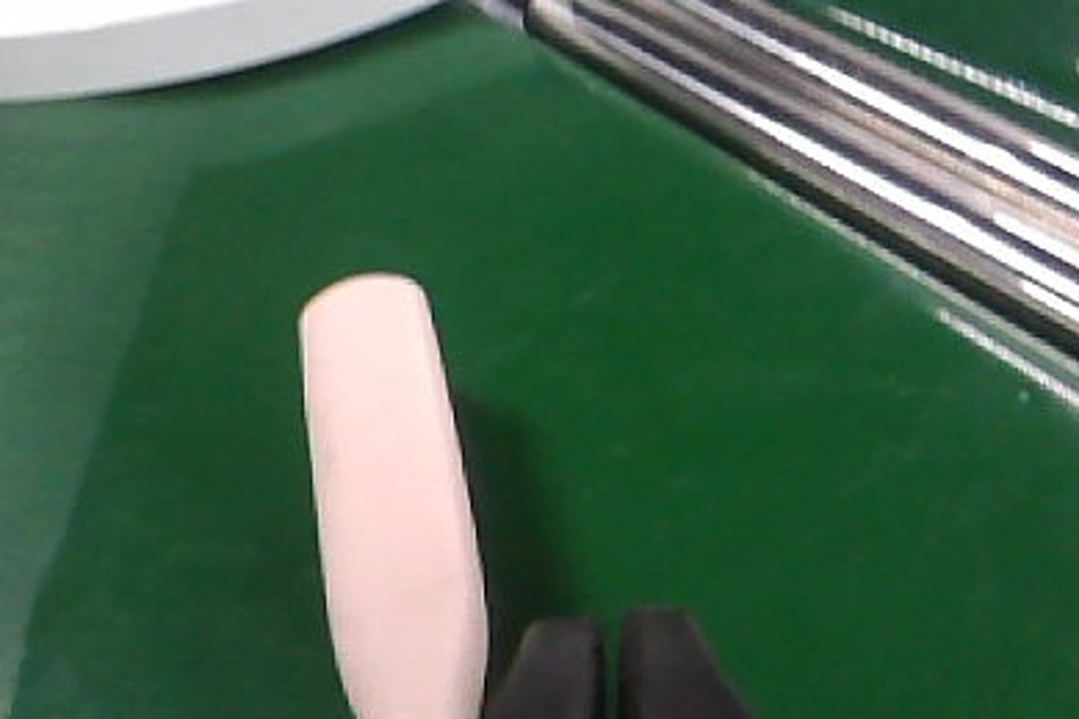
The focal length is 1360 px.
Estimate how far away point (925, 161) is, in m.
0.502
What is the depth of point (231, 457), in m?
0.431
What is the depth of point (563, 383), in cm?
44.1
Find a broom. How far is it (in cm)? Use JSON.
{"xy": [394, 499], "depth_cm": 33.8}
